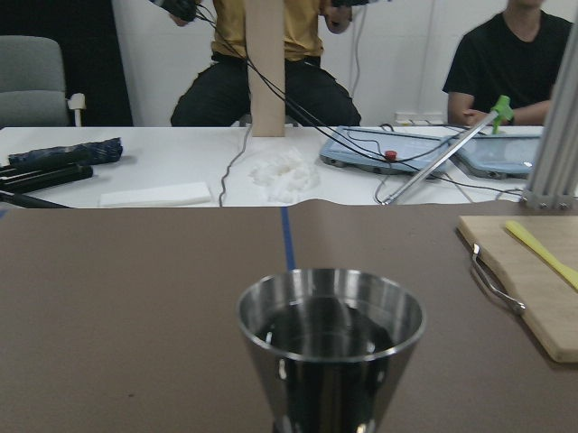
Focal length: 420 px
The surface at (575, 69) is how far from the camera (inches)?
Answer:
It's roughly 20.7 inches from the lens.
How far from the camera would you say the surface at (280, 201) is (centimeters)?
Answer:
83.1 centimeters from the camera.
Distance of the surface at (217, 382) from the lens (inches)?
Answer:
Approximately 13.8 inches.
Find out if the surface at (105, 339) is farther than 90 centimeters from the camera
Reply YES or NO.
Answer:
NO
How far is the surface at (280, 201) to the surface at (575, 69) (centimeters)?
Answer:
Roughly 51.0 centimeters in a straight line.
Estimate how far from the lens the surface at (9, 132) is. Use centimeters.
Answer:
The surface at (9, 132) sits about 114.3 centimeters away.
